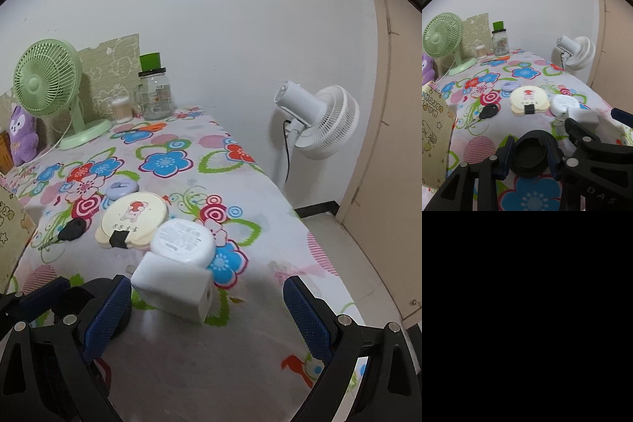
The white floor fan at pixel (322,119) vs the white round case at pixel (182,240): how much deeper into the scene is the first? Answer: 351 millimeters
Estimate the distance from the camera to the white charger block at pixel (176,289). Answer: 105 millimeters
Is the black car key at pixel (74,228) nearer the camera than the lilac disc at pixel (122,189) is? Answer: yes
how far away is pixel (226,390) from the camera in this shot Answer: 86 millimeters
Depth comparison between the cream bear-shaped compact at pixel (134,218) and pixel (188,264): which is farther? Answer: the cream bear-shaped compact at pixel (134,218)
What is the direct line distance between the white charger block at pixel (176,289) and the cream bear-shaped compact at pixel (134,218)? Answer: 112 millimeters
